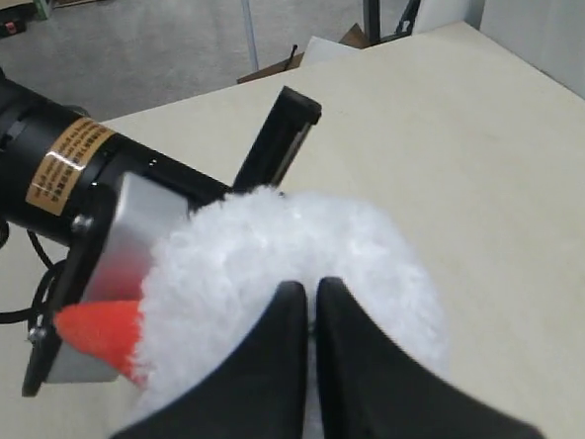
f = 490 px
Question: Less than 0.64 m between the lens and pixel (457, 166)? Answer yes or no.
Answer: yes

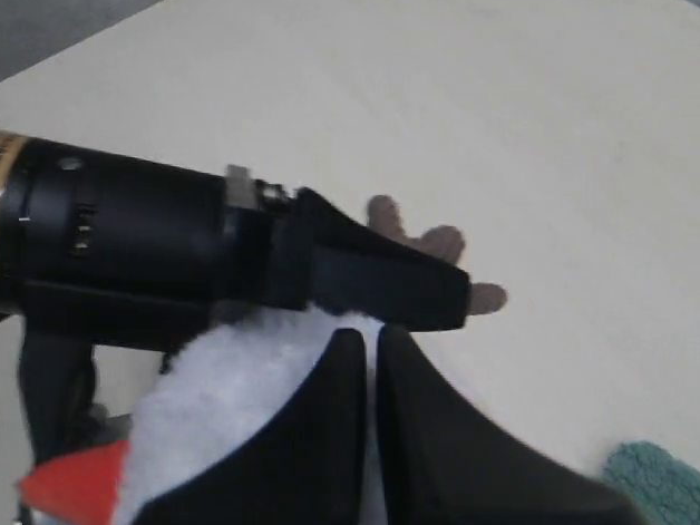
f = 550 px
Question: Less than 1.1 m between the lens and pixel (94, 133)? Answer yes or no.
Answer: yes

